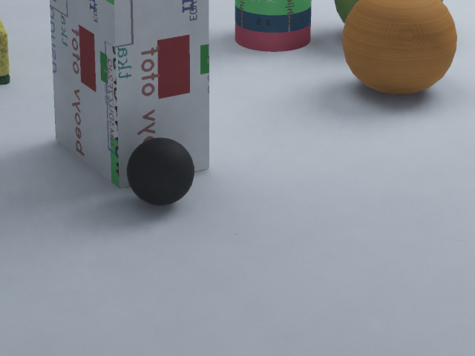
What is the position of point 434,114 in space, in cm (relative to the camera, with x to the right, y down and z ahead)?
(13.3, -4.3, 107.1)

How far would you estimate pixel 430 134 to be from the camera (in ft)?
3.404

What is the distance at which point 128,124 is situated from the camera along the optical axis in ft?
3.085

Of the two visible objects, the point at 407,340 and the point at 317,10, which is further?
the point at 317,10

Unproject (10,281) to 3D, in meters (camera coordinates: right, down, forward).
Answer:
(-0.121, 0.055, 0.842)

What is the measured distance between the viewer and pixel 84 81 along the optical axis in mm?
966

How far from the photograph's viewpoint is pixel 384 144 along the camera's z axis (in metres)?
1.021

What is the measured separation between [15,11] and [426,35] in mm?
376

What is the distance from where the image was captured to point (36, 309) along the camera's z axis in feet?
2.669

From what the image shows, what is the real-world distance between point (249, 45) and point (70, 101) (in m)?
0.237

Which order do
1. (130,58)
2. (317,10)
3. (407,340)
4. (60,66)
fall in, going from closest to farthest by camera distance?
(407,340) → (130,58) → (60,66) → (317,10)

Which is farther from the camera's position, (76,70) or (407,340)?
(76,70)

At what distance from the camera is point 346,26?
1.090 m

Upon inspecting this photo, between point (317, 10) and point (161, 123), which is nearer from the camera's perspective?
point (161, 123)

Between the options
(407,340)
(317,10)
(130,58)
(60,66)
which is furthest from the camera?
(317,10)

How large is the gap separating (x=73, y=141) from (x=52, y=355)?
0.256m

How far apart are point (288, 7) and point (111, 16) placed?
288mm

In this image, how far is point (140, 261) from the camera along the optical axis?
86.5 centimetres

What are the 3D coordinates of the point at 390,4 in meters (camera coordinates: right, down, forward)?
(0.104, -0.117, 1.070)

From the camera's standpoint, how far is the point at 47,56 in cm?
117.7

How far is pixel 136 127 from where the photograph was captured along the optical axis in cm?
94.4

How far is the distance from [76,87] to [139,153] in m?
0.087

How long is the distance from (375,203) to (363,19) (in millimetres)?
185
